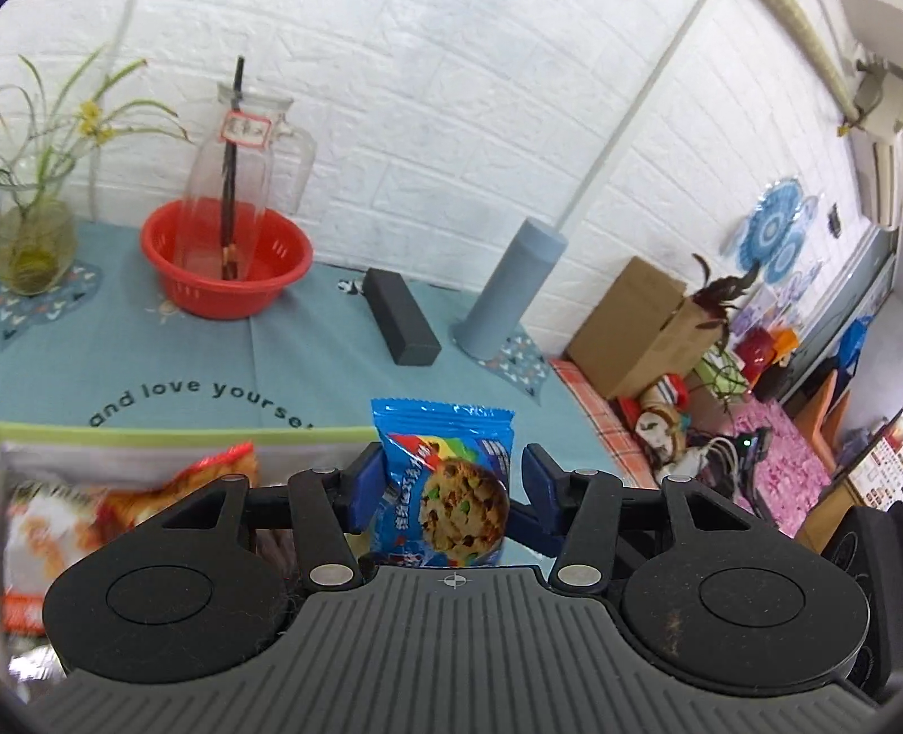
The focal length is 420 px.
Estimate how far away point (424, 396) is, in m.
0.440
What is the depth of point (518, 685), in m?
0.040
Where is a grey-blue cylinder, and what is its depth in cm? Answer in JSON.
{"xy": [537, 245], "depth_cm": 45.9}
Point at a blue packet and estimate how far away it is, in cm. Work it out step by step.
Location: (443, 506)
Endpoints: (388, 482), (508, 483)
Size in pixels = sqrt((508 - 388)^2 + (483 - 482)^2) = 120 px
Real size ≈ 4.0 cm
Distance = focal length * real size / size in pixels = 420 * 4.0 / 120 = 14.0 cm
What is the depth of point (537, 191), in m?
0.591
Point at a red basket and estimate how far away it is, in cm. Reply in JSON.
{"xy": [283, 256], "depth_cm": 44.1}
